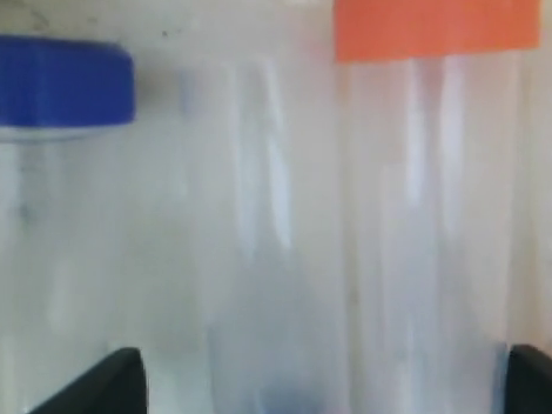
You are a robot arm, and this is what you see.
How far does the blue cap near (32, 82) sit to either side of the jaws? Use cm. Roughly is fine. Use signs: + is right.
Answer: -4
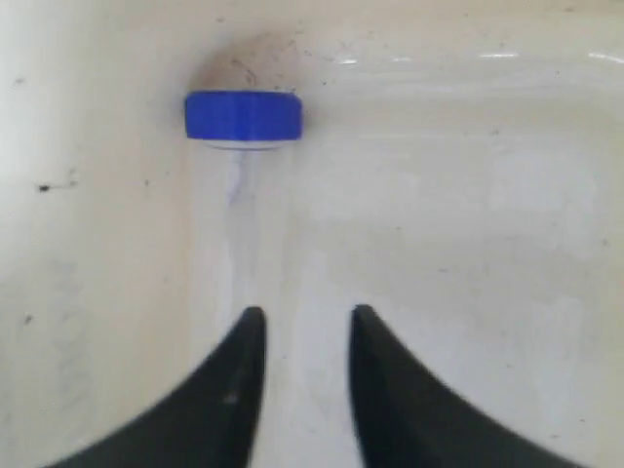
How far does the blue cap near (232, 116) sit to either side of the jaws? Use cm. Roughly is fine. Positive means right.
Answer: -2
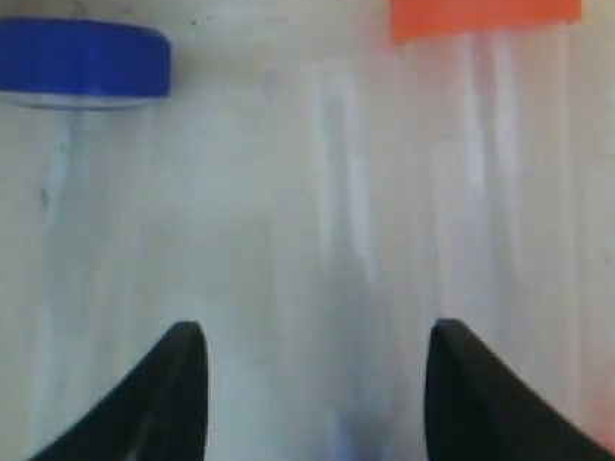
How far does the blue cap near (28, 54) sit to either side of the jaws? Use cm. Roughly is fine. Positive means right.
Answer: -5
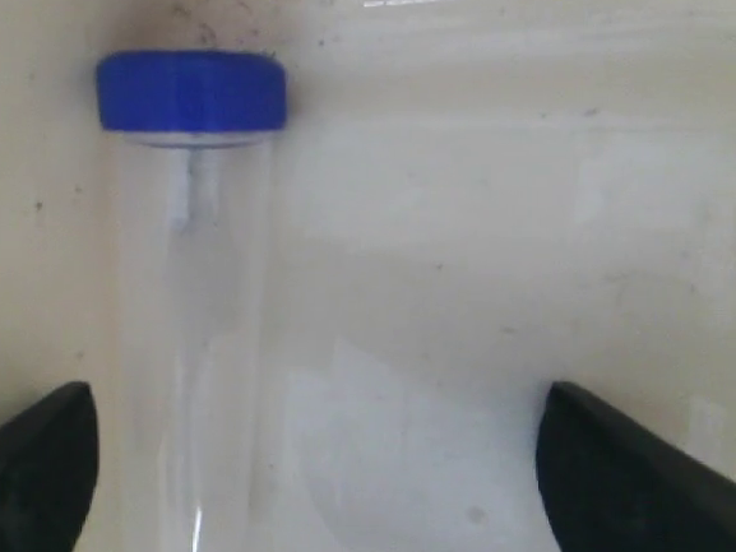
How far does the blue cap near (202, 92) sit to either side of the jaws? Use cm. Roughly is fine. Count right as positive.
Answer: -2
